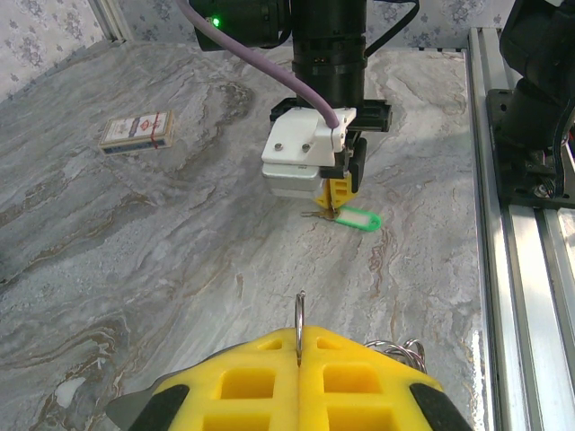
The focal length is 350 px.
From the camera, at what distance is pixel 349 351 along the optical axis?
7.6cm

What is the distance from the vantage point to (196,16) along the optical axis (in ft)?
0.688

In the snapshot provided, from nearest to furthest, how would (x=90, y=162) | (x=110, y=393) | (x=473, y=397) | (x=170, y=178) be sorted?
(x=473, y=397), (x=110, y=393), (x=170, y=178), (x=90, y=162)

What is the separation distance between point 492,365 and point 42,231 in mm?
437

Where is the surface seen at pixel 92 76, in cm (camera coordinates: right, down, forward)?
(-34.8, -24.3, 60.9)

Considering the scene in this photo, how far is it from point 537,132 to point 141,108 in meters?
0.508

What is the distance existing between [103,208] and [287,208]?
205 mm

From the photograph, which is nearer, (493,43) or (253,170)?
(253,170)

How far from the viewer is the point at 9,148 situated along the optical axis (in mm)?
484

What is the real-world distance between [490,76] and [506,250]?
30.4cm

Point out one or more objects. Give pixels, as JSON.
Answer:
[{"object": "thin silvery keyring", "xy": [300, 314]}]

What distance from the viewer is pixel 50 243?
1.181ft

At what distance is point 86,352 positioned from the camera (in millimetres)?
280

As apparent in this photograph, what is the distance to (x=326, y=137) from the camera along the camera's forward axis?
9.02 inches

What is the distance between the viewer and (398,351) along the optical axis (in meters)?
0.255

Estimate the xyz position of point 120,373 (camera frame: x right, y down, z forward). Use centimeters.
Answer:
(-13.0, 12.0, 26.6)

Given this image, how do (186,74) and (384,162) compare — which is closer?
(384,162)

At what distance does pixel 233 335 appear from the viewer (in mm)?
278
